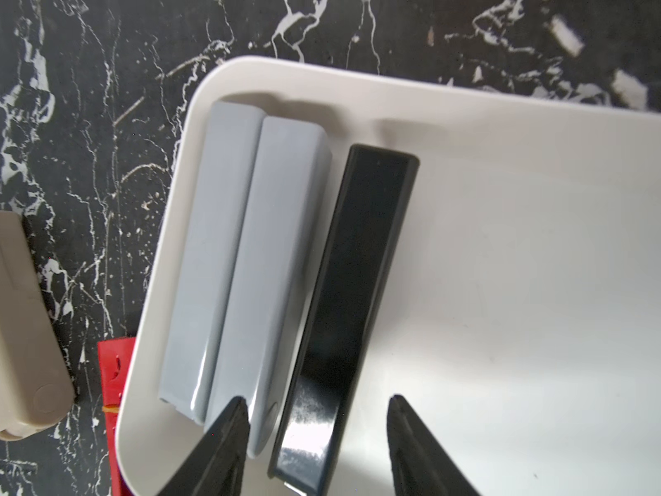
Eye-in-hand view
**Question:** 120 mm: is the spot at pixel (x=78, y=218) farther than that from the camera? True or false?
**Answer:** True.

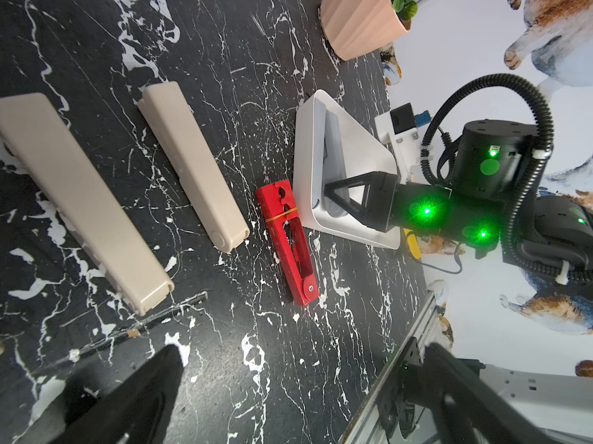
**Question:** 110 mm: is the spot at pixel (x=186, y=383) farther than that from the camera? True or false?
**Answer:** True.

